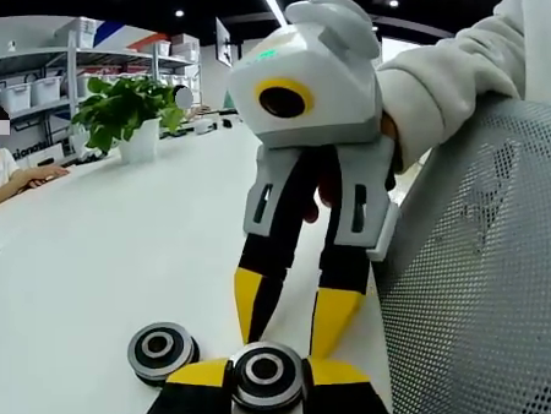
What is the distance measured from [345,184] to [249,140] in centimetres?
84.8

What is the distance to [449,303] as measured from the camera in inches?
5.35

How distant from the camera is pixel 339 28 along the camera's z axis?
101 mm

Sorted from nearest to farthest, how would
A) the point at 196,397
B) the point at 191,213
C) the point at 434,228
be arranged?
the point at 196,397, the point at 434,228, the point at 191,213

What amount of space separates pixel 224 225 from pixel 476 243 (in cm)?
25.8

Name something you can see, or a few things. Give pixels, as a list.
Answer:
- table (39, 312)

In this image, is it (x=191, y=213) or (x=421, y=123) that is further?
(x=191, y=213)

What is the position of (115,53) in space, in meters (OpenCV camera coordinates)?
(-1.827, -1.873, 2.186)

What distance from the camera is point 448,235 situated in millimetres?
167

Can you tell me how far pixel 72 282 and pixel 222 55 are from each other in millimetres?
2014

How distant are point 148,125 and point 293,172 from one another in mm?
714

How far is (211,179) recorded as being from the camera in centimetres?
48.3

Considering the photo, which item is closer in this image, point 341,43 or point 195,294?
point 341,43

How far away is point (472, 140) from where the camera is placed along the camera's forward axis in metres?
0.170

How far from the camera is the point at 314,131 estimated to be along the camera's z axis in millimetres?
139

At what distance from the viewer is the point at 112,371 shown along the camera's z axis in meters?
0.117

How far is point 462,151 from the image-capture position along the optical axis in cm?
17.9

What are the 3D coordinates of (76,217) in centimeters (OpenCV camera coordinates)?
(-35.4, 0.5, 36.0)
